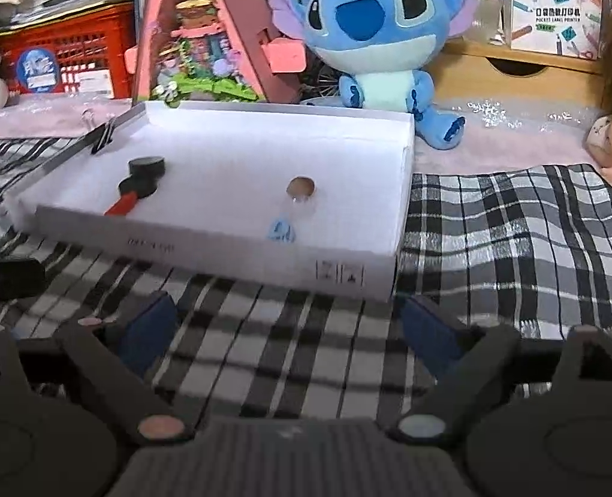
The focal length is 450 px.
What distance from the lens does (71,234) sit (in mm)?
286

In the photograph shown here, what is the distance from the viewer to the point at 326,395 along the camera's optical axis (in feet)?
0.668

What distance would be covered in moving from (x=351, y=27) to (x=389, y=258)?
0.243 m

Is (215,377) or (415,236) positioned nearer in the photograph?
(215,377)

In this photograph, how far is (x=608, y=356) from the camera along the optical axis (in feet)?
0.236

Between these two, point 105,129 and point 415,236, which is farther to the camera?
point 105,129

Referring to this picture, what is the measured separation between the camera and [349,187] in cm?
35.0

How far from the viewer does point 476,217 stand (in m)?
0.309

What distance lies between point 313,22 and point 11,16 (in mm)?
495

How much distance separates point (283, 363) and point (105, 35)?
0.514 metres

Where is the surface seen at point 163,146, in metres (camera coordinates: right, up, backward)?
(-0.141, 0.099, -0.418)

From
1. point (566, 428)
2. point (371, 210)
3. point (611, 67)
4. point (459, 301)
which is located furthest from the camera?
point (611, 67)

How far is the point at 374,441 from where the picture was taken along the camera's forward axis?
57 millimetres

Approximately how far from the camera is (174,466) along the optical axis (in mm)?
51

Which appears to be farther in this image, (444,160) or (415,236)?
(444,160)

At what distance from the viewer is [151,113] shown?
46.5 centimetres

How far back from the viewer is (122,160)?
39.6 cm

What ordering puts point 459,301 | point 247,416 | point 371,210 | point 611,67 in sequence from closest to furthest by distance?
point 247,416 → point 459,301 → point 371,210 → point 611,67

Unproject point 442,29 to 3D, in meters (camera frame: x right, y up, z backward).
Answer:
(0.130, 0.202, -0.368)

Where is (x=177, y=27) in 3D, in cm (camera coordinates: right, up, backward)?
(-14.1, 23.9, -43.3)

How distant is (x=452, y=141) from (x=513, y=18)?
7.21 inches

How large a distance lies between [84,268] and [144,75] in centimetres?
27.1

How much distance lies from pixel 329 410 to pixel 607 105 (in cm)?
45.7
